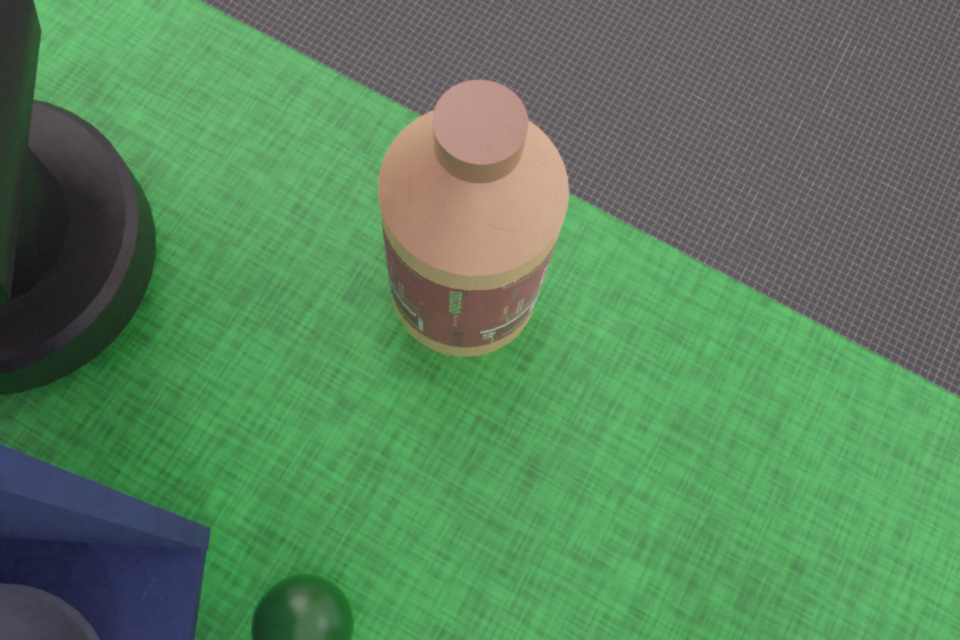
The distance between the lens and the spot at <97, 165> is 39 centimetres.
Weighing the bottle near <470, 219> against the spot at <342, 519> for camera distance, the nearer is the bottle near <470, 219>.
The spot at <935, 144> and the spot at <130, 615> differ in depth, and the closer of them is the spot at <130, 615>.
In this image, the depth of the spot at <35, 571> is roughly 36 centimetres.
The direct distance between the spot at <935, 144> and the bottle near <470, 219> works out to 107 centimetres.
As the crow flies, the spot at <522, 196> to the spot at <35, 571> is 25 centimetres.
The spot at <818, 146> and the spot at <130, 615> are 104 centimetres apart.
